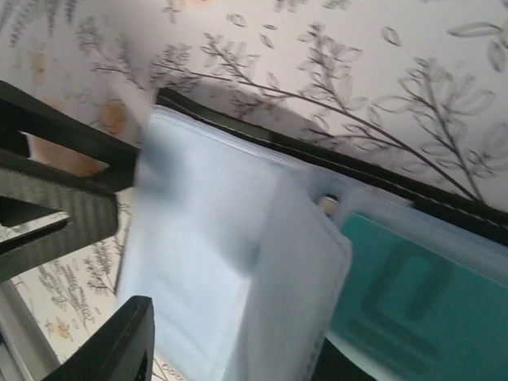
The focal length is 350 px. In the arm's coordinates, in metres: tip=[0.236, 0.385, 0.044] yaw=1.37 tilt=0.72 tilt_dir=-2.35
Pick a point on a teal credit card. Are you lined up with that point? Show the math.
Teal credit card: pixel (437, 322)
Spot straight below the gripper: (254, 288)
Error right in the picture ≈ 0.051 m
Error up in the picture ≈ 0.002 m
Picture right, in the arm's axes = (cos(yaw), sin(yaw)) = (cos(1.37), sin(1.37)) = (0.199, 0.980)
Picture up, in the arm's axes = (-sin(yaw), cos(yaw)) = (-0.980, 0.199)
Move = error right · picture right + error up · picture up = 0.051 · (0.199, 0.980) + 0.002 · (-0.980, 0.199) = (0.008, 0.050) m
New position = tip + move = (0.236, 0.385) + (0.008, 0.050) = (0.244, 0.435) m
Distance to move = √(0.008² + 0.050²) = 0.051 m
Lined up (within 0.02 m)? 0.051 ≥ 0.02, so no
